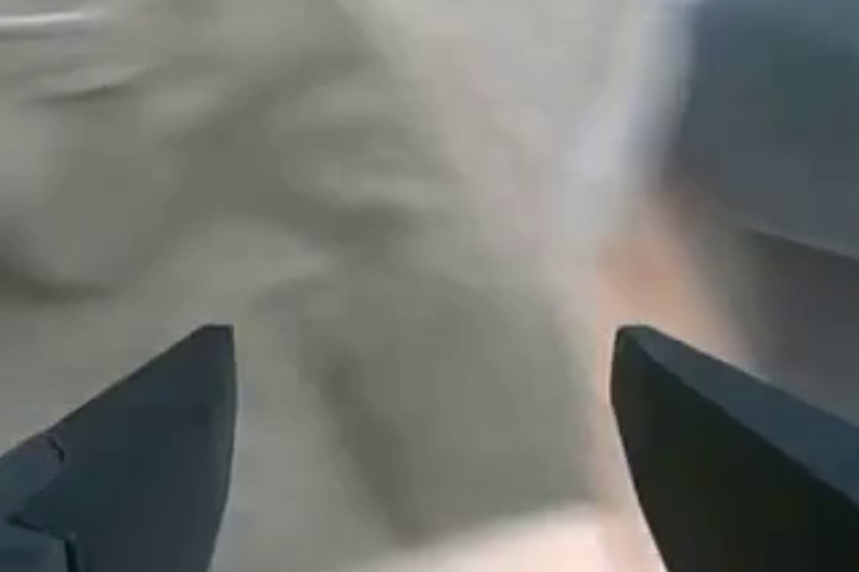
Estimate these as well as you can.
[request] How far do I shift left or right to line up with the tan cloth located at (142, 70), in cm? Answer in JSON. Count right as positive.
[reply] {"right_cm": -5.2}
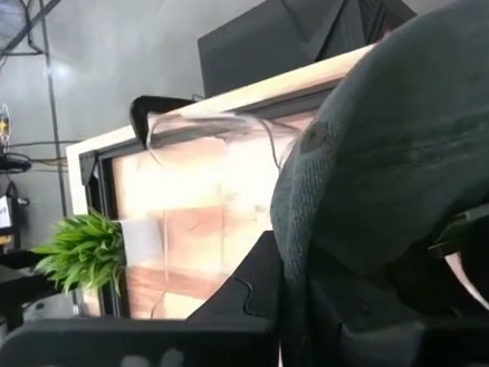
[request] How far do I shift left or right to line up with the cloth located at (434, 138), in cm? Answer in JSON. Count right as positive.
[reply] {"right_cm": 4.7}
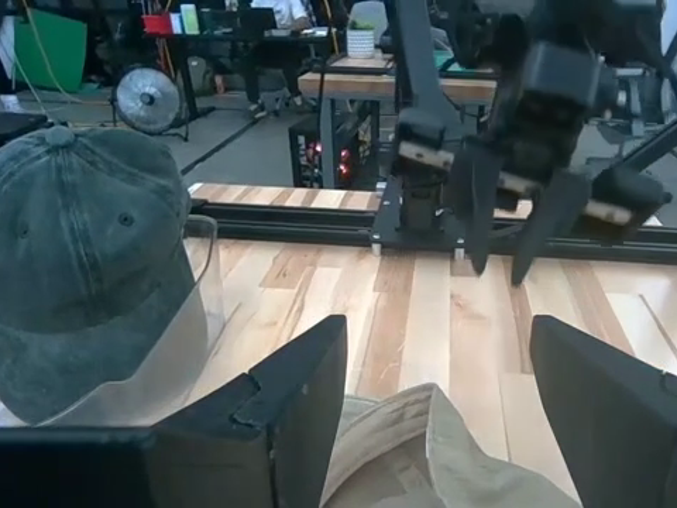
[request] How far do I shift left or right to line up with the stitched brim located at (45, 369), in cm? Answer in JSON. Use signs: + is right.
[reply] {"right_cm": -27.6}
